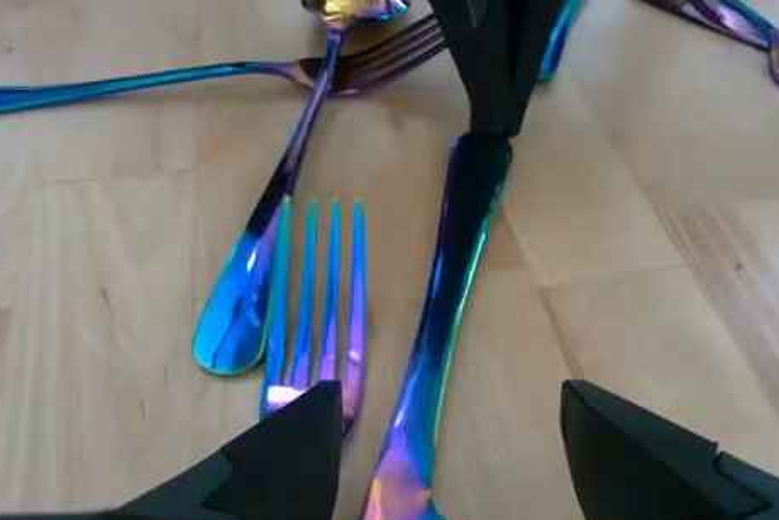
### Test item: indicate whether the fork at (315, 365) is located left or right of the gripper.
In the photo, the fork at (315, 365) is found to the left of the gripper.

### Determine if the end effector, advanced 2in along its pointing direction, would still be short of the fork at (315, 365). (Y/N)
N

